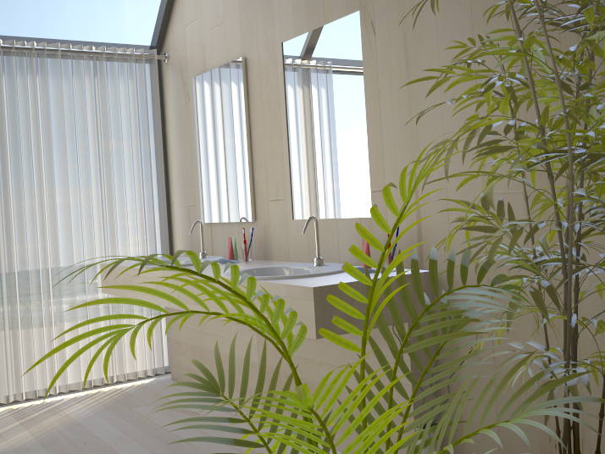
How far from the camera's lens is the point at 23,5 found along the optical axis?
14.0 m

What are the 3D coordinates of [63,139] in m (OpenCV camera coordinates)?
(-1.42, -0.52, 4.55)

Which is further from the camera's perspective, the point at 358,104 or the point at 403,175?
the point at 358,104

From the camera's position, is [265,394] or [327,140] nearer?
[327,140]

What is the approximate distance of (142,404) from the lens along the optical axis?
4.26 metres

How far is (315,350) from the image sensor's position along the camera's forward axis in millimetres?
3306

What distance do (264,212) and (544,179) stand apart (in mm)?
1854

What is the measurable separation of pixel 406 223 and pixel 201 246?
1648 mm

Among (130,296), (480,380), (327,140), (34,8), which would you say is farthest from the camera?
(34,8)

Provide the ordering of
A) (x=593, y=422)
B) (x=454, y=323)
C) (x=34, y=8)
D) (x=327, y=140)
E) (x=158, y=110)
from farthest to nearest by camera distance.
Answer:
(x=34, y=8), (x=158, y=110), (x=327, y=140), (x=593, y=422), (x=454, y=323)

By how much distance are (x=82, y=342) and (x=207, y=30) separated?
201 cm

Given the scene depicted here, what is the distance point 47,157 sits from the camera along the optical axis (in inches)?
178

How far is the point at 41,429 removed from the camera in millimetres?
3911

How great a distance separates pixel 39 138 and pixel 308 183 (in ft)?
6.05

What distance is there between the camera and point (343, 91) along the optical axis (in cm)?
322

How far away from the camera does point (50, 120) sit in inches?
177

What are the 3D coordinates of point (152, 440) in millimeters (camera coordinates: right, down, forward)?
(-691, 992, 3571)

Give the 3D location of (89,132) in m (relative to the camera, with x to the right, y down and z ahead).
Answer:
(-1.30, -0.58, 4.68)

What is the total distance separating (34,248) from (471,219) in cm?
335

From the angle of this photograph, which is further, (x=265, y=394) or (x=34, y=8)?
(x=34, y=8)

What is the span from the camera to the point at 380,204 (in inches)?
120

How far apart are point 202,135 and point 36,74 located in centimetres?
103

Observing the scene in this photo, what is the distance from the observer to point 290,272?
330 centimetres
